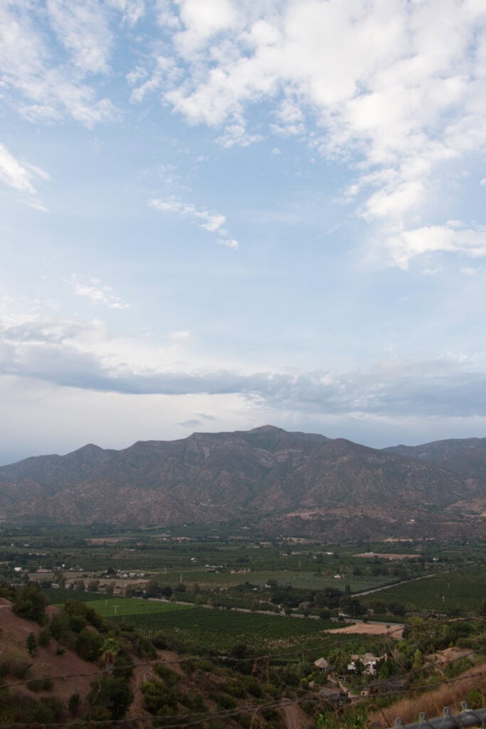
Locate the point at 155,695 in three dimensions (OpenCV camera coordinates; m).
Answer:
(-3.30, 12.48, 20.45)

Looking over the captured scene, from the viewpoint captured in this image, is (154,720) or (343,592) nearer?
(154,720)

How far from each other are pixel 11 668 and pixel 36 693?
125 cm

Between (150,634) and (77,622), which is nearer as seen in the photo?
(77,622)

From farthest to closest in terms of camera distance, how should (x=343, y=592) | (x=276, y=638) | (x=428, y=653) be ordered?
(x=343, y=592) > (x=276, y=638) > (x=428, y=653)

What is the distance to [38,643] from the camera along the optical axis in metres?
20.6

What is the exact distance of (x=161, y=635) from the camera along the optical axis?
129ft

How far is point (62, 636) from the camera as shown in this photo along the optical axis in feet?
72.2

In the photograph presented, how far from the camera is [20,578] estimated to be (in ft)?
249

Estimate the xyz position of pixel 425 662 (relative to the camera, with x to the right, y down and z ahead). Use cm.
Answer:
(824, 1348, 2458)

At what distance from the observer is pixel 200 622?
5391 cm

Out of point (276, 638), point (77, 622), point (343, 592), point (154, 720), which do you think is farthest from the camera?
point (343, 592)

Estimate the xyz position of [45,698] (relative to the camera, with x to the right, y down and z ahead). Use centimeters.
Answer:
(-626, 1055, 1719)

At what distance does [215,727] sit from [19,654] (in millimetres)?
7296

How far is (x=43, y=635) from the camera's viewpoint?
20922 millimetres

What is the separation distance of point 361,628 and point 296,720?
102 ft

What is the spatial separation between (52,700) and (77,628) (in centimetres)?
638

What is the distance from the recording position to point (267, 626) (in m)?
53.2

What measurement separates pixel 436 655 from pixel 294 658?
1941 cm

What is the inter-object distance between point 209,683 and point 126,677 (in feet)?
17.5

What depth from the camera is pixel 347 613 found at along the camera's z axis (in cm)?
6188

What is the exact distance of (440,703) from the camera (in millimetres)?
7879

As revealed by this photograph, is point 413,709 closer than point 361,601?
Yes
